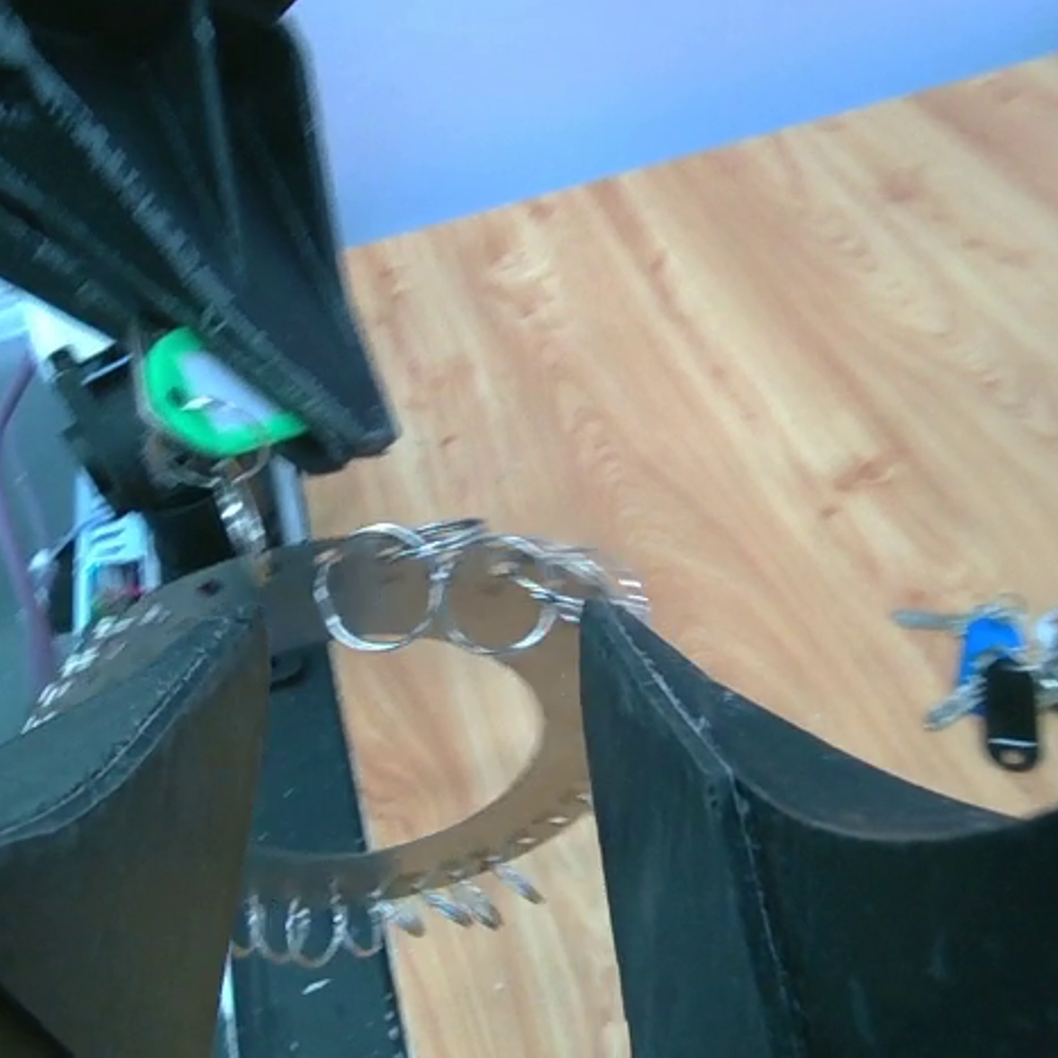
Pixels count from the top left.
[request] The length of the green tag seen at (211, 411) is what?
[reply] 2.4 cm.
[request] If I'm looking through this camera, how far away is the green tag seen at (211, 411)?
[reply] 15.5 cm.
